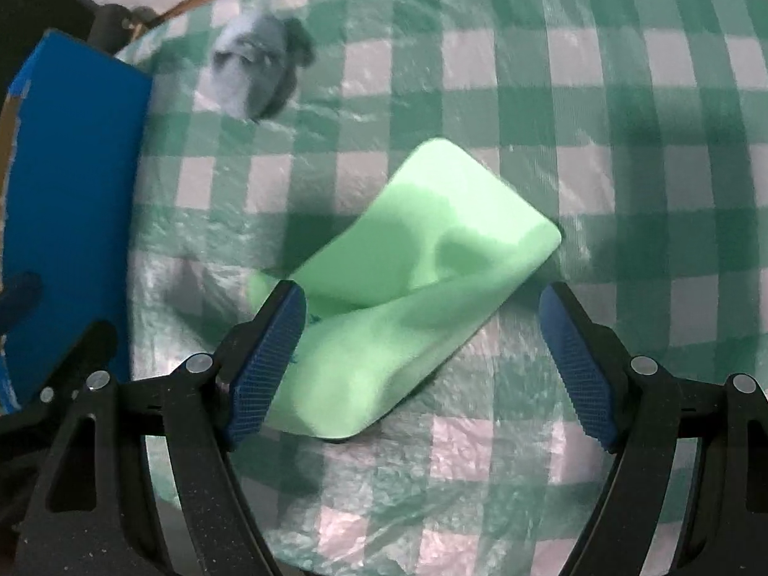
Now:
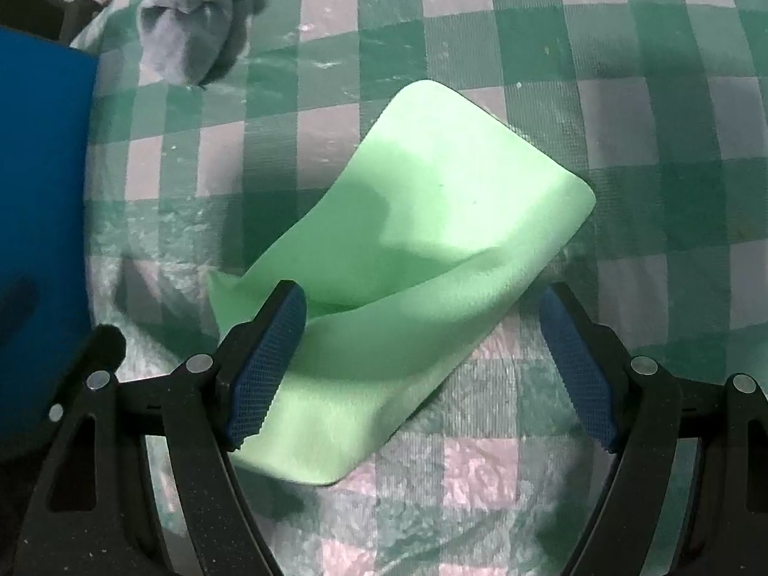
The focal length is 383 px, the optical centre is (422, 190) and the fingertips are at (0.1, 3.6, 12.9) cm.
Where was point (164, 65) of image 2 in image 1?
[227, 101]
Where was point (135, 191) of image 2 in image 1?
[185, 200]
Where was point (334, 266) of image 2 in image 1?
[360, 275]
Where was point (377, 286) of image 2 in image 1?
[392, 292]
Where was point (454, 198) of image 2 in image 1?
[455, 229]
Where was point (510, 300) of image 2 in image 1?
[490, 310]
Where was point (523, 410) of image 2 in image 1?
[498, 398]
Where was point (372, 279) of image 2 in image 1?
[389, 287]
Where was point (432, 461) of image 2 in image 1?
[423, 437]
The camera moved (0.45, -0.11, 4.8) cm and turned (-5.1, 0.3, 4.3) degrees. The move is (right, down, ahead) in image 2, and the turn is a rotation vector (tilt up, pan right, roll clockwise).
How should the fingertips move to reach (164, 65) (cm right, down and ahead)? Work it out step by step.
Match in image 1: (227, 101)
Lens distortion: too large to triangulate
Depth ~ 14.8 cm
Right of the camera ~ -12.6 cm
Down from the camera ~ -6.1 cm
From the fingertips = (right, down, depth) - fingertips = (-12.6, -6.1, 14.8) - (0.1, 3.6, 12.9) = (-12.7, -9.7, 1.9) cm
Between the fingers? no
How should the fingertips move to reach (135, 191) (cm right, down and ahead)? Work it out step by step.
Match in image 1: (185, 200)
Lens distortion: too large to triangulate
Depth ~ 17.4 cm
Right of the camera ~ -16.5 cm
Down from the camera ~ 0.1 cm
From the fingertips = (right, down, depth) - fingertips = (-16.5, 0.1, 17.4) - (0.1, 3.6, 12.9) = (-16.6, -3.5, 4.5) cm
Between the fingers? no
